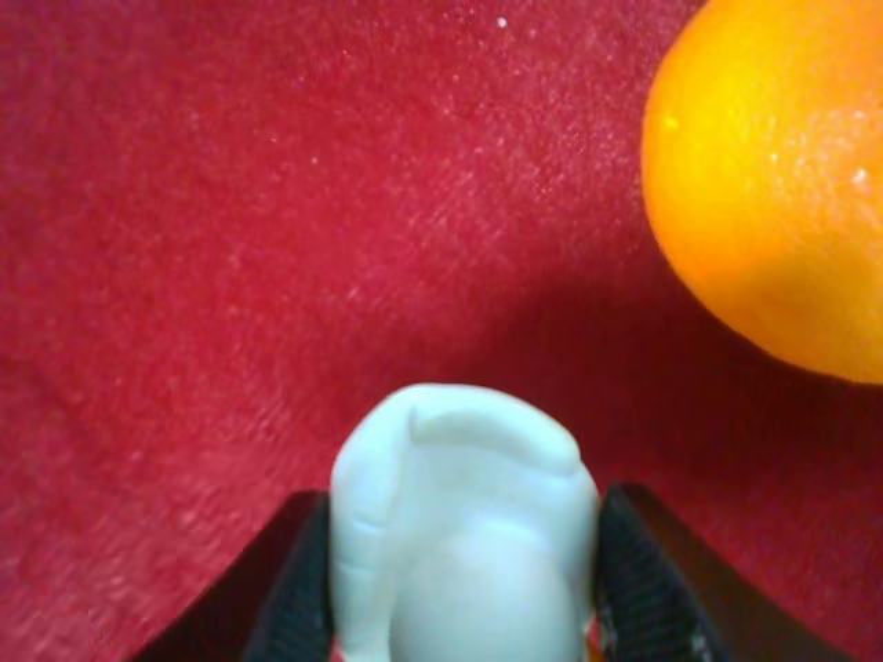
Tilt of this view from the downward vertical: 7 degrees
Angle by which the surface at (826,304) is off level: 62 degrees
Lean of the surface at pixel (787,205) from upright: 36 degrees
